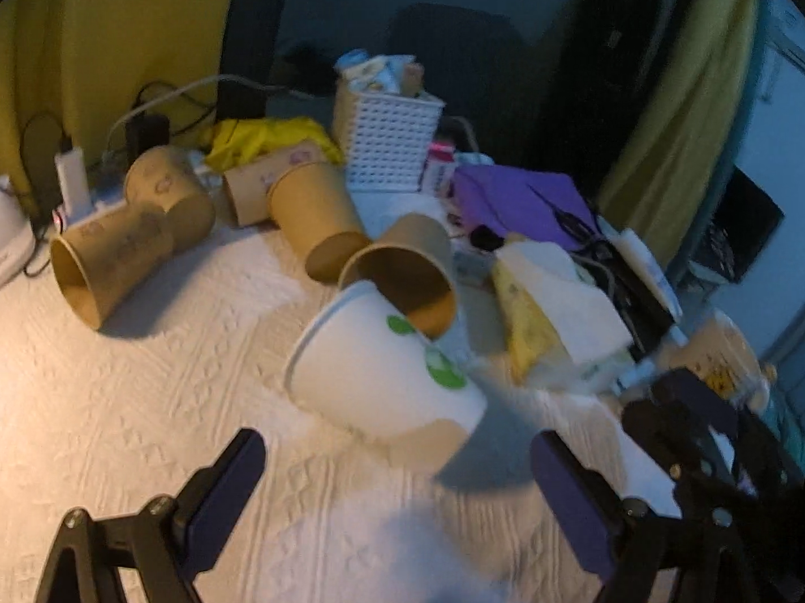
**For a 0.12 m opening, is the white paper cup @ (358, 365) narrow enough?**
Yep.

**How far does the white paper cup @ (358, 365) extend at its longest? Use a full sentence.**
Lengthwise, the white paper cup @ (358, 365) comes in at around 0.084 m.

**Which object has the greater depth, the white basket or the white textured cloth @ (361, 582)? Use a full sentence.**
Between the white basket and the white textured cloth @ (361, 582), the object deeper in the scene is the white basket.

